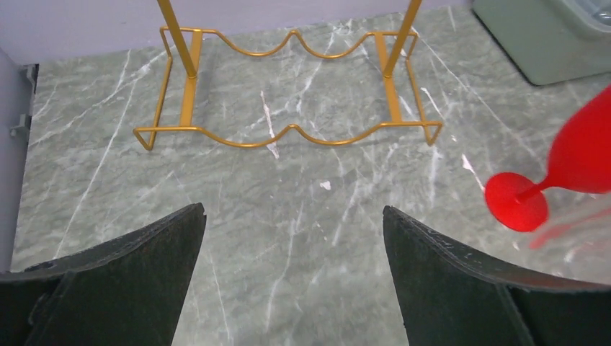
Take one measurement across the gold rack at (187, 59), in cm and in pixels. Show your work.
True size ≈ 34.5 cm
Edge pixels: (164, 75), (412, 70)
Size in the image = √((412 - 164)² + (75 - 70)²) = 248 px
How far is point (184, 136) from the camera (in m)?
0.375
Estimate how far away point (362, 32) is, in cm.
48.0
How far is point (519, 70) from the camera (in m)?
0.461
